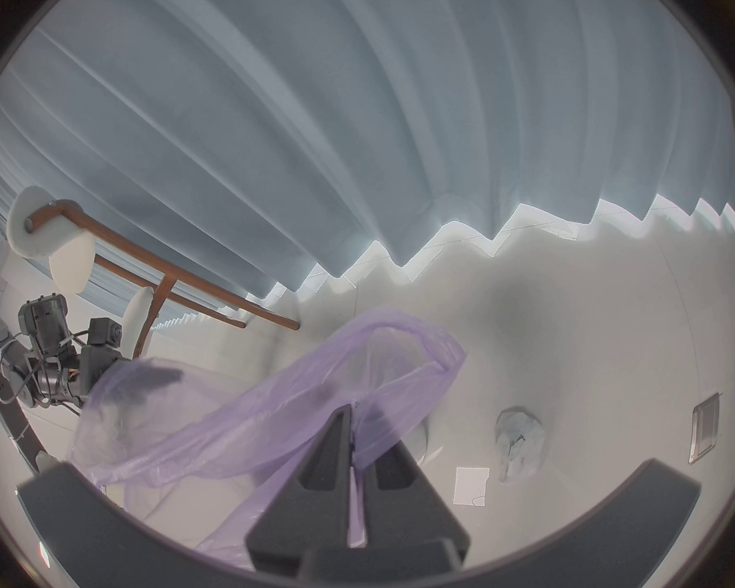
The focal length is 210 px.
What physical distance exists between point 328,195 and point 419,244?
0.801ft

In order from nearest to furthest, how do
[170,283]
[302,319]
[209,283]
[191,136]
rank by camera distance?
[191,136] → [170,283] → [209,283] → [302,319]

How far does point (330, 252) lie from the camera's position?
0.544 m

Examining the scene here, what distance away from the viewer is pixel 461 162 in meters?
0.321

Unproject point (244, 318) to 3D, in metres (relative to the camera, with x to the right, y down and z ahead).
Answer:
(-0.466, 0.092, 0.732)

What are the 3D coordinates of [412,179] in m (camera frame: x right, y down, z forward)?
(0.089, -0.221, 0.381)

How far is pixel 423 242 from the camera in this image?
51.1 centimetres

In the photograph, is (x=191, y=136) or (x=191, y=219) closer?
(x=191, y=136)

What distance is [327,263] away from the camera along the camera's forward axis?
0.563m

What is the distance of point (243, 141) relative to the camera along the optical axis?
0.961ft

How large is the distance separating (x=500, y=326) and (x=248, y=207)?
606mm

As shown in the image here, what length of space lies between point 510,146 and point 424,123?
15.2 centimetres

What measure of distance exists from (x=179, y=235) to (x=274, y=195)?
0.307 m

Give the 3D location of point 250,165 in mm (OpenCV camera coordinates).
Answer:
(-218, -243, 331)

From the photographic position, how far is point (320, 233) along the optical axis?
1.628 feet

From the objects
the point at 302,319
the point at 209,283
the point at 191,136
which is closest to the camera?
the point at 191,136

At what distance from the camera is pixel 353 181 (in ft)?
1.150

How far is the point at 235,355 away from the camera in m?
0.666

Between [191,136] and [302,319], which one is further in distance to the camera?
[302,319]

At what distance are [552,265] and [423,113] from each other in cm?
38.0

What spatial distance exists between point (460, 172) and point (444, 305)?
0.264 metres

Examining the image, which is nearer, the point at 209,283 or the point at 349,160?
the point at 349,160

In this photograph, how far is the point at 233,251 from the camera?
50.5 centimetres
